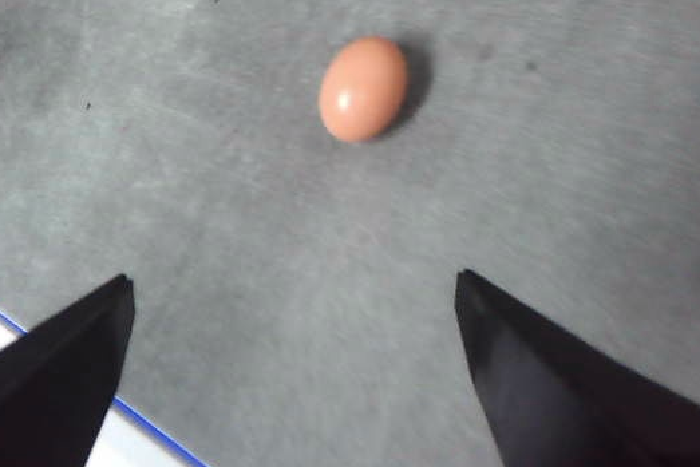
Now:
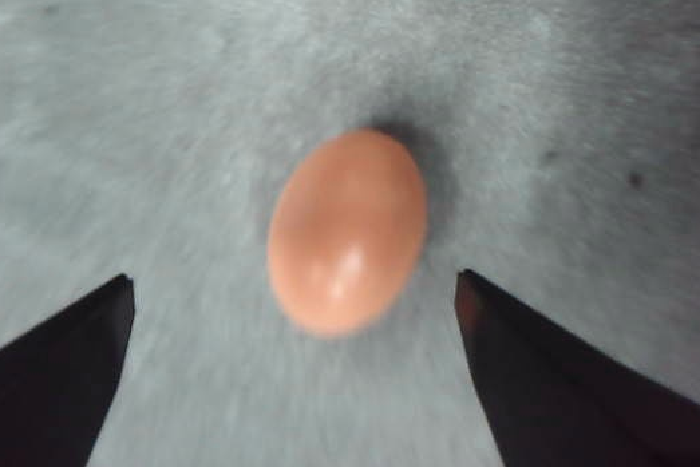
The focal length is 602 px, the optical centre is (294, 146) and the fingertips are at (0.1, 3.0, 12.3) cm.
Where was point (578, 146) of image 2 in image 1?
[500, 50]
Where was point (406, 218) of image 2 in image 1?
[392, 75]
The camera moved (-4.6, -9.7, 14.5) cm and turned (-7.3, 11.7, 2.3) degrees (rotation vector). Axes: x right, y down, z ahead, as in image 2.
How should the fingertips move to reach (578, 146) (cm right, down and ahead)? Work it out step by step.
Same point in image 1: (500, 50)
Lens distortion: small
Without the rotation = (500, 50) rotated by (7.3, -11.7, -2.3) degrees = (368, -30)
Disparity in x = 368 − 578 = -210 px
Pixels from centre = 368 − 294 = 74 px
Depth = (focal length × move right − pixels from centre × move ahead) / disparity = (602 × (-4.6) − 74 × 14.5) / (-210) = (-2769.2 − 1073) / (-210) = -3842.2 / (-210) = 18.3 cm
Right of the camera = (x − centre x) × depth / focal length = (578 − 294) × 18.3 / 602 = 8.6 cm
Down from the camera = (y − centre y) × depth / focal length = (146 − 146) × 18.3 / 602 = 0.0 cm
Offset = (right, down, depth) − fingertips = (8.6, 0.0, 18.3) − (0.1, 3.0, 12.3) = (8.5, -3.0, 6.0) cm
Is that point where the fingertips would close? no
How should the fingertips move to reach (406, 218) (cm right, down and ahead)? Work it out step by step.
Same point in image 1: (392, 75)
Lens distortion: small
Without the rotation = (392, 75) rotated by (7.3, -11.7, -2.3) degrees = (264, -5)
Disparity in y = -5 − 218 = -223 px
Pixels from centre = -5 − 146 = -151 px
Depth = (focal length × move down − pixels from centre × move ahead) / disparity = (602 × (-9.7) − (-151) × 14.5) / (-223) = (-5839.4 − (-2189.5)) / (-223) = -3649.9 / (-223) = 16.4 cm
Right of the camera = (x − centre x) × depth / focal length = (406 − 294) × 16.4 / 602 = 3.1 cm
Down from the camera = (y − centre y) × depth / focal length = (218 − 146) × 16.4 / 602 = 2.0 cm
Offset = (right, down, depth) − fingertips = (3.1, 2.0, 16.4) − (0.1, 3.0, 12.3) = (3.0, -1.0, 4.1) cm
Is that point where the fingertips would close? no
